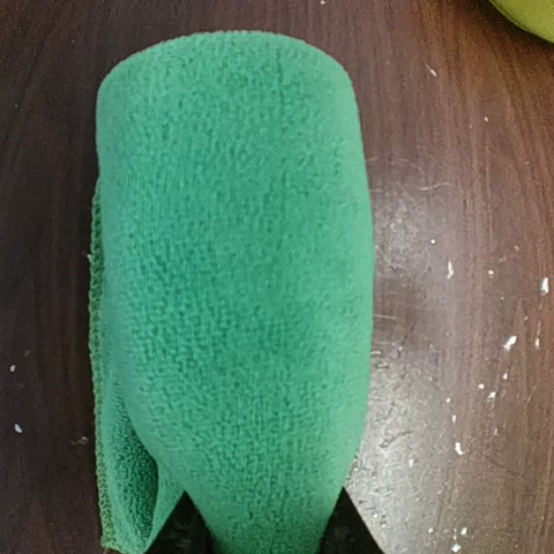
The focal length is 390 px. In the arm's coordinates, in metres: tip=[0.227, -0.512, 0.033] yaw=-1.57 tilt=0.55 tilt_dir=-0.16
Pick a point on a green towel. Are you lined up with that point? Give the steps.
Green towel: at (231, 308)
Going straight down, the gripper lands at: (264, 490)
Gap right in the image: about -0.009 m
Gap up in the image: about 0.046 m
Image right, in the arm's axes = (cos(yaw), sin(yaw)) = (cos(-1.57), sin(-1.57)) = (0.001, -1.000)
Image up, in the arm's axes = (-sin(yaw), cos(yaw)) = (1.000, 0.001)
Move = gap right * image right + gap up * image up = -0.009 * (0.001, -1.000) + 0.046 * (1.000, 0.001) = (0.046, 0.009) m
Target = tip + move = (0.227, -0.512) + (0.046, 0.009) = (0.273, -0.503) m
Length of the move = sqrt(0.046^2 + 0.009^2) = 0.047 m
Lined up (within 0.02 m)? 0.047 >= 0.02, so no
